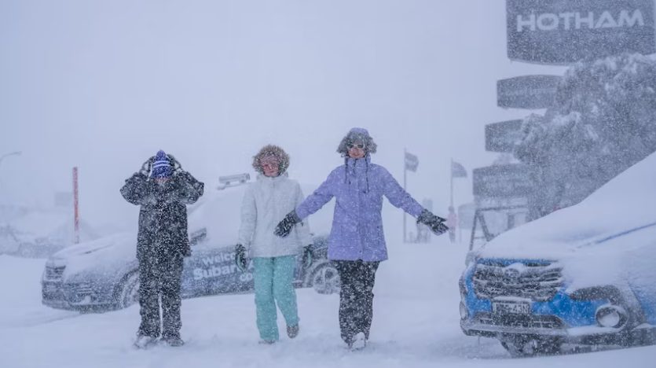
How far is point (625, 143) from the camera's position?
734 inches

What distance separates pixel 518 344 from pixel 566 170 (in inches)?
599

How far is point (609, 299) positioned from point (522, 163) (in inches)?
652

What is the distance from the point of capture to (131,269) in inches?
322

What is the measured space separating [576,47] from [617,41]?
3.80ft

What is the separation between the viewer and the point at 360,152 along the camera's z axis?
5.54 m

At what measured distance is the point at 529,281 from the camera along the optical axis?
482 cm

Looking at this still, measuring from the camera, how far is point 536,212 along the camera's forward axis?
19.8 metres

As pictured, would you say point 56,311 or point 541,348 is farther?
point 56,311

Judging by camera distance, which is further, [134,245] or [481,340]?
[134,245]

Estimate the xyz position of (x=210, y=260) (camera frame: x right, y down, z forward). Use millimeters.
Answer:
(-1463, 951, 8305)

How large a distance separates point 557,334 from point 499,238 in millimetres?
1136

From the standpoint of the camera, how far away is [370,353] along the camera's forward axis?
203 inches

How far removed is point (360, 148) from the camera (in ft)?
18.2

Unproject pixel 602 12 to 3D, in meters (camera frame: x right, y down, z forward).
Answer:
(8.28, -5.17, 20.16)

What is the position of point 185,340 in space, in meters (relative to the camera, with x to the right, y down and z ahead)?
(-1.30, 1.41, 6.07)

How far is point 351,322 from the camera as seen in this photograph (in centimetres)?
536

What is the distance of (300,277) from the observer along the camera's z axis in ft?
28.9

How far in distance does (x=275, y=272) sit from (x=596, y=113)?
15.3m

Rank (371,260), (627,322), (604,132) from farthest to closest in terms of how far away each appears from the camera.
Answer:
(604,132), (371,260), (627,322)

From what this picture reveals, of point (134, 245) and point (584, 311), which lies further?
point (134, 245)

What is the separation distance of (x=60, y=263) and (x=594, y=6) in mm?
17512

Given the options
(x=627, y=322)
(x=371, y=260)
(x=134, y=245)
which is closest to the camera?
(x=627, y=322)
